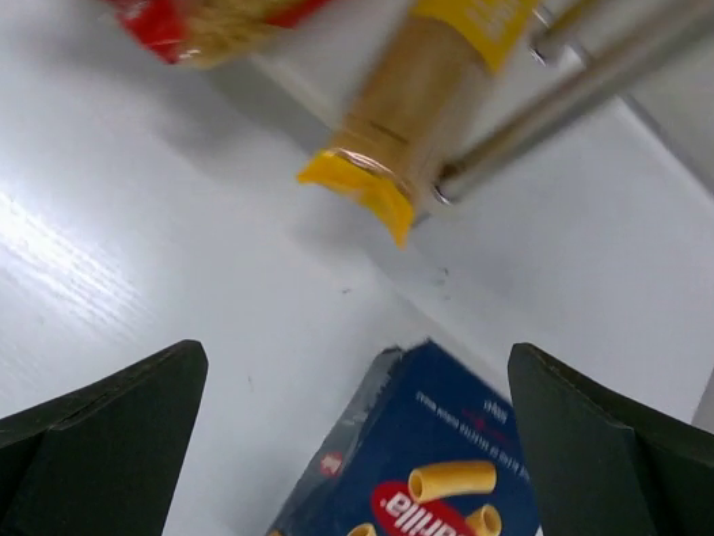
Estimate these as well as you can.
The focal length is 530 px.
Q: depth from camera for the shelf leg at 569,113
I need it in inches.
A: 10.5 inches.
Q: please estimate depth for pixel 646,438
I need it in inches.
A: 3.1 inches.
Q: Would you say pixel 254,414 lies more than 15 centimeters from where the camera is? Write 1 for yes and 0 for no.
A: 1
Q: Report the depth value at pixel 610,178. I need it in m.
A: 0.526 meters.
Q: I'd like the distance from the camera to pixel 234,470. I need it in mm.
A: 357 millimeters.
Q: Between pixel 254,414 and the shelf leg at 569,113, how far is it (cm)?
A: 27.3 centimeters.
